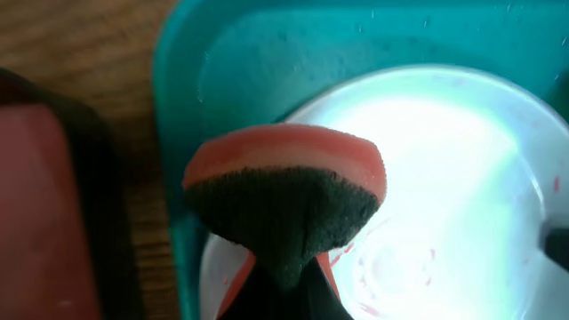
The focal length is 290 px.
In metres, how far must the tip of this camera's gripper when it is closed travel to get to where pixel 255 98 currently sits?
0.071

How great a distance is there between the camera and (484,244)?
149 millimetres

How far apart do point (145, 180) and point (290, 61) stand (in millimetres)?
84

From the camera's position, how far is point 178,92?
4.81 inches

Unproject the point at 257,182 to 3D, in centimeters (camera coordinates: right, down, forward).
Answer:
(-0.7, 0.5, 6.7)

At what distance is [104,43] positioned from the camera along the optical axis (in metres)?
0.121

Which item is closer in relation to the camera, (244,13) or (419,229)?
(244,13)

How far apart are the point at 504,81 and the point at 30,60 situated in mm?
215

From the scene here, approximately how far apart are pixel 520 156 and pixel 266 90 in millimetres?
131

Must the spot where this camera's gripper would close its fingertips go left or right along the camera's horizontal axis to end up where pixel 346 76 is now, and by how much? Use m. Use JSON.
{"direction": "right", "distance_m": 0.029}

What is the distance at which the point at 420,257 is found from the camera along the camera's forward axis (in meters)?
0.147

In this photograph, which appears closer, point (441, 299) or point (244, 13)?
point (244, 13)

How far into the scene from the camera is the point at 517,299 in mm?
154

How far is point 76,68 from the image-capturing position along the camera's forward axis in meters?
0.121

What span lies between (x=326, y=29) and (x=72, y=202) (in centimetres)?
13.5

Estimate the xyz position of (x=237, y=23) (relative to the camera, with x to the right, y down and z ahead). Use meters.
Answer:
(-0.021, -0.059, 0.124)

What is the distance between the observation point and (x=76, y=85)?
0.399 feet

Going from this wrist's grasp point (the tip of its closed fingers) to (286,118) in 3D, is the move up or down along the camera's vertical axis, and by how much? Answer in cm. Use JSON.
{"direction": "up", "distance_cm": 5.3}

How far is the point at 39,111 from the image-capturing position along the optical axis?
0.119 metres

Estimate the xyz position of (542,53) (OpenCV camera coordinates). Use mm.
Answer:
(127, -53, 141)

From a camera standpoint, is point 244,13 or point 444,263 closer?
point 244,13

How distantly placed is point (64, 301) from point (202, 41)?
132 millimetres

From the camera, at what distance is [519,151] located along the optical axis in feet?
0.470

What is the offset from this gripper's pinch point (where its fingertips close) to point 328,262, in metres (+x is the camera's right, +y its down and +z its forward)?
(0.021, 0.015, 0.043)

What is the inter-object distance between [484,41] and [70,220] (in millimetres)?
208
